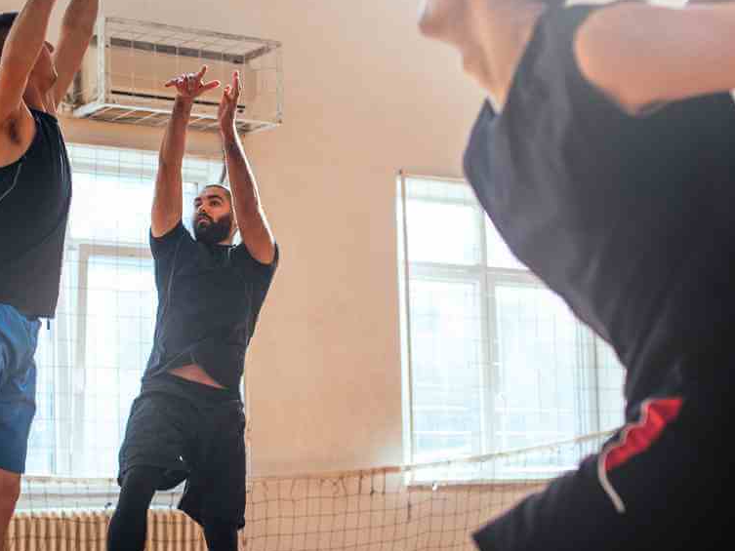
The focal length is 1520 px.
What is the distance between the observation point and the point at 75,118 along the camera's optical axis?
23.2 ft

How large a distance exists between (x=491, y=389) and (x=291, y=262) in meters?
1.45

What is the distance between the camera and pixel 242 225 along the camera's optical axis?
4.19 metres

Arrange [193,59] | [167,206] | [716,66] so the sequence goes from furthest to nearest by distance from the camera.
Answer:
[193,59]
[167,206]
[716,66]

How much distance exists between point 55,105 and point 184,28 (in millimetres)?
3744

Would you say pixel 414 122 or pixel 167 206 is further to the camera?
pixel 414 122

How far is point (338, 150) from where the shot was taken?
25.4 ft

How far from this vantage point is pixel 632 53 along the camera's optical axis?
1377mm

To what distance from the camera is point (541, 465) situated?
8.44m

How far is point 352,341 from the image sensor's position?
25.1ft

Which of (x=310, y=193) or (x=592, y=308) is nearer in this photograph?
(x=592, y=308)

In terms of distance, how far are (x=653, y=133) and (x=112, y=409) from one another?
5823mm

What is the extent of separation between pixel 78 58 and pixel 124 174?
12.7 ft

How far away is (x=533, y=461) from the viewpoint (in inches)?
331

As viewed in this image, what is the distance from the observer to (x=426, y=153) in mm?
8083

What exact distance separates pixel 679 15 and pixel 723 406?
0.35 m

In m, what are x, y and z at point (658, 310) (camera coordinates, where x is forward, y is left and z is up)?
(1.44, -0.27, -0.03)

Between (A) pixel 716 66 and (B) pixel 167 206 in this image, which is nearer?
(A) pixel 716 66

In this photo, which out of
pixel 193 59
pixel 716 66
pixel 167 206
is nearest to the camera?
pixel 716 66

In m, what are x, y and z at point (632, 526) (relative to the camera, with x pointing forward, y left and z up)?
(1.35, -0.23, -0.22)

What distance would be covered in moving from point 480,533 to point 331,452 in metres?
6.20

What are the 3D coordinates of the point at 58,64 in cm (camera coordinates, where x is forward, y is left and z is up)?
(343, 70, 48)

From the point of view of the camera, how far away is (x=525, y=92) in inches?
58.0
